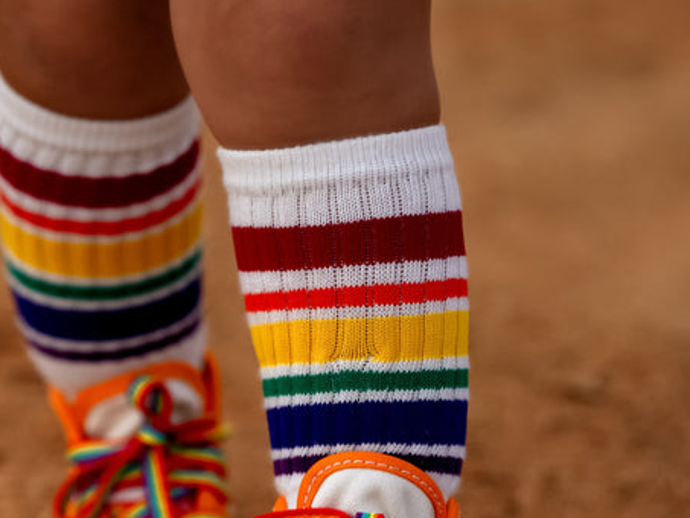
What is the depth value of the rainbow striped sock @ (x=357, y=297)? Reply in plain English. The rainbow striped sock @ (x=357, y=297) sits 22.3 inches from the camera.
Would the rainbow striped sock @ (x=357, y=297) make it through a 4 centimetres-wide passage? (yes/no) no
